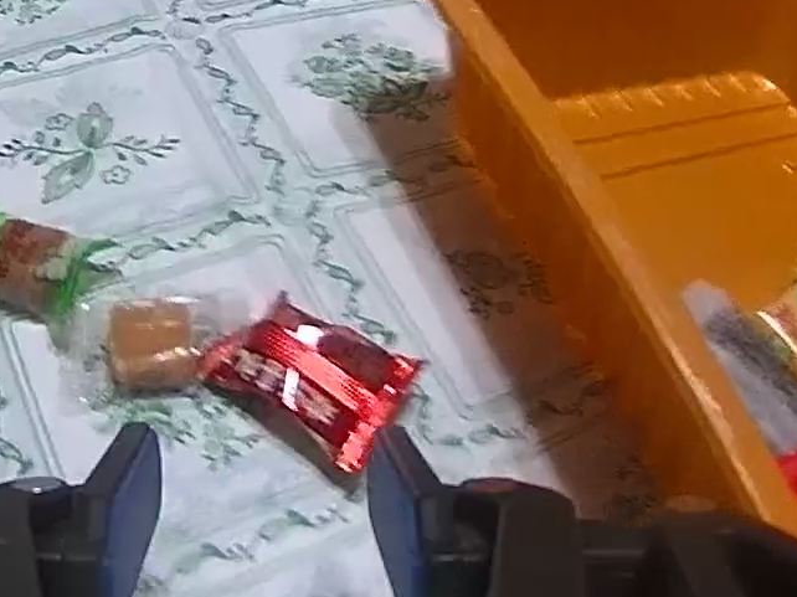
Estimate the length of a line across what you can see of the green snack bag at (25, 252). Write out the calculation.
Actual size ≈ 2.3 cm
Edges: (7, 306), (35, 223)
Apparent size = √((35 − 7)² + (306 − 223)²) = 88 px
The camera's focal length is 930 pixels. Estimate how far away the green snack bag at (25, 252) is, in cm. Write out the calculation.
Distance from the camera = focal length × actual size ÷ apparent size = 930 × 2.3 ÷ 88 = 24.3 cm
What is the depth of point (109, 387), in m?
0.23
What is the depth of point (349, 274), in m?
0.26
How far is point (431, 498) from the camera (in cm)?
10.5
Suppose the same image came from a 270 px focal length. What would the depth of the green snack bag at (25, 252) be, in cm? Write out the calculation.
Distance from the camera = focal length × actual size ÷ apparent size = 270 × 2.3 ÷ 88 = 7.1 cm
